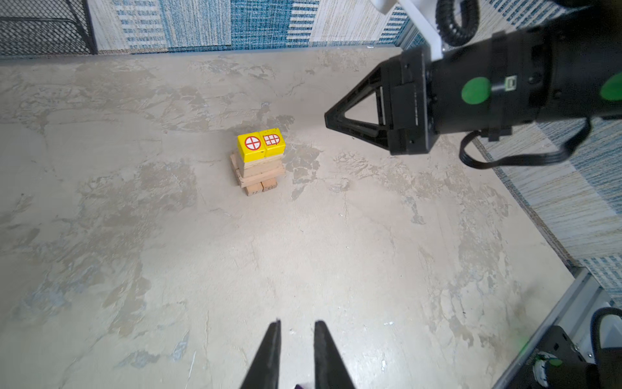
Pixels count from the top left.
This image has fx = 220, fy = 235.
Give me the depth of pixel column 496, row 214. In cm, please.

49.2 cm or so.

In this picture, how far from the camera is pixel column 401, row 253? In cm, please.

38.5 cm, roughly.

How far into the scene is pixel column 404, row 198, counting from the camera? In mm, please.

Depth: 439 mm.

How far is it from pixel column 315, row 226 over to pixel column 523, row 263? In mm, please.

Somewhere around 459 mm.

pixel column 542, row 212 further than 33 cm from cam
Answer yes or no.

Yes.

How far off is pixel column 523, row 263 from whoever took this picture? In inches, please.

Close to 17.8 in.

